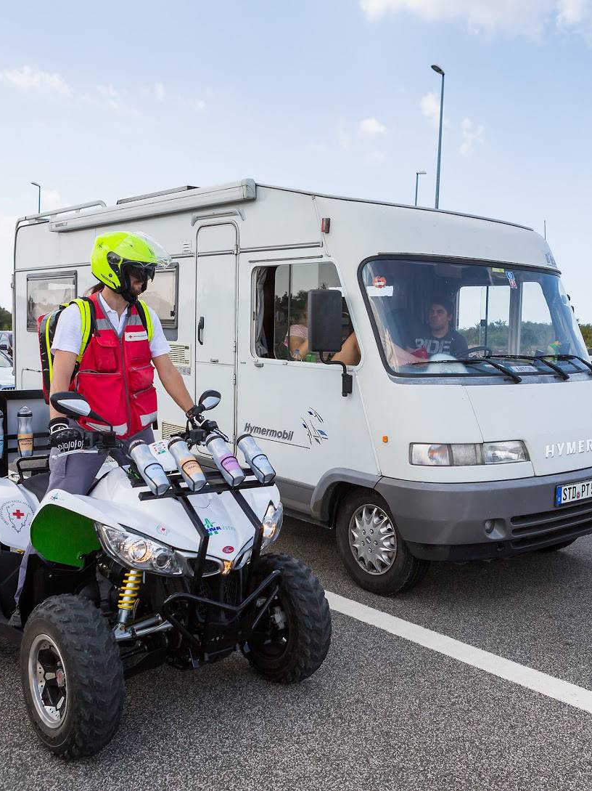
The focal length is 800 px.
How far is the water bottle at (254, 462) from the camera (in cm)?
350.6
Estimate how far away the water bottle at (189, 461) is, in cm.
336.9
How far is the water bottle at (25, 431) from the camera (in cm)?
471.5
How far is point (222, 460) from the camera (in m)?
3.471
